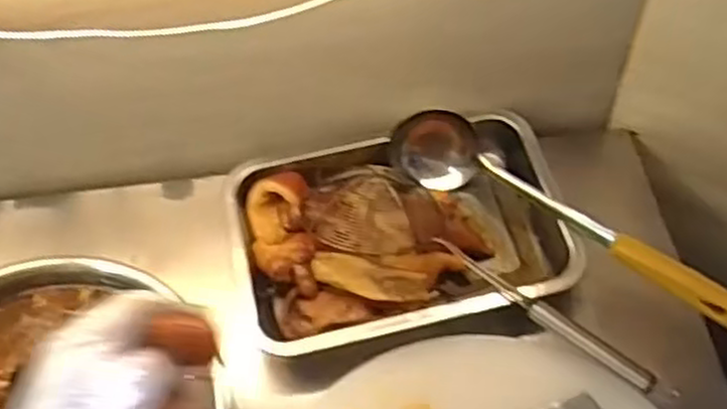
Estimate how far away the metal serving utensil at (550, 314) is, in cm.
66.4
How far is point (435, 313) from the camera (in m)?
0.70
